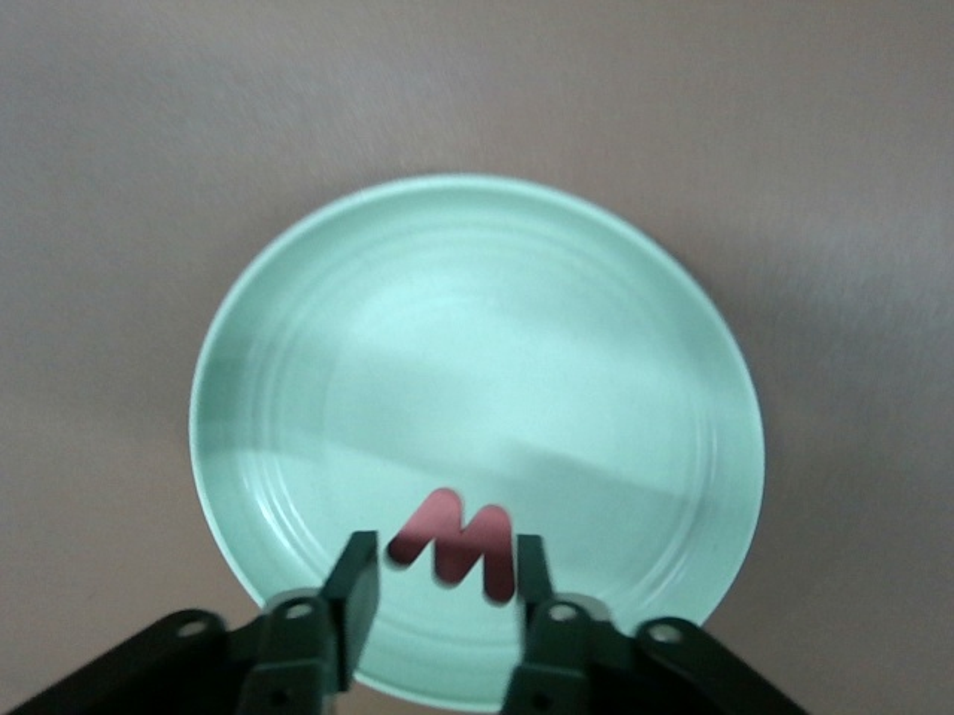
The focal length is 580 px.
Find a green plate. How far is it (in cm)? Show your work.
Position in the image: (474, 335)
Endpoints: (195, 375), (760, 419)
Apparent size = sqrt((760 - 195)^2 + (419 - 375)^2) = 567 px
Physical size: about 19.1 cm
Distance = focal length * physical size / apparent size = 580 * 19.1 / 567 = 19.5 cm
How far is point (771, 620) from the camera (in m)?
0.231
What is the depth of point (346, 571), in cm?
13.6
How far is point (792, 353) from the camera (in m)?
0.203
